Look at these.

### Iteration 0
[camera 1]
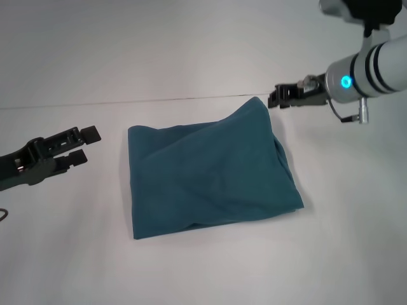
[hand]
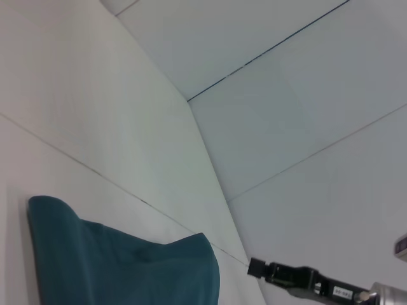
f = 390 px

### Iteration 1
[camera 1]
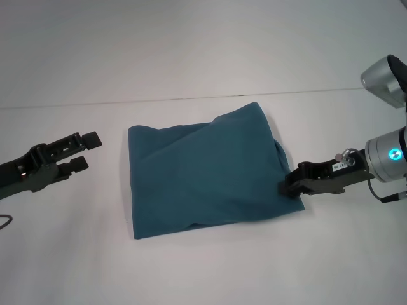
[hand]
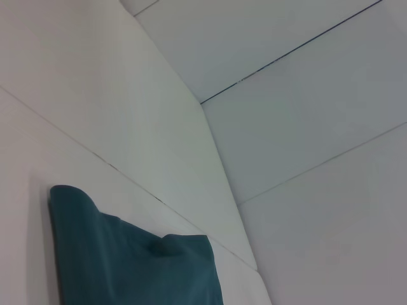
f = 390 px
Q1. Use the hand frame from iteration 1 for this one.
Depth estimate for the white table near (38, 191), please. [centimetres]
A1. 33.3 cm.

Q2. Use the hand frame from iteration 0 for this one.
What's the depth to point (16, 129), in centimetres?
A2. 38.1 cm.

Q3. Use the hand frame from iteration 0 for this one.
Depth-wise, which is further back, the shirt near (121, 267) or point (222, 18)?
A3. Point (222, 18).

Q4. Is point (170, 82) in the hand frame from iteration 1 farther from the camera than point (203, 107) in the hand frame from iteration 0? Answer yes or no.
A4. No.

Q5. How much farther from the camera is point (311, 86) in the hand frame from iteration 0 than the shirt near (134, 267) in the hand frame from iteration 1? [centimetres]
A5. 66.9 cm.

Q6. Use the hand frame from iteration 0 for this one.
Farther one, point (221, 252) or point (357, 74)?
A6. Point (357, 74).

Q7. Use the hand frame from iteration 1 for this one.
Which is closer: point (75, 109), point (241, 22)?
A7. Point (75, 109).

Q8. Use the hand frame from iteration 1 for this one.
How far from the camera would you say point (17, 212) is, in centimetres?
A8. 29.9 cm.

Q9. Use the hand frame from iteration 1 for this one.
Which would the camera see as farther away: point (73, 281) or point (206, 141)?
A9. Point (206, 141).

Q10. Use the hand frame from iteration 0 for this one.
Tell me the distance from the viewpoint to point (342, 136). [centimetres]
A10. 97.4 cm.

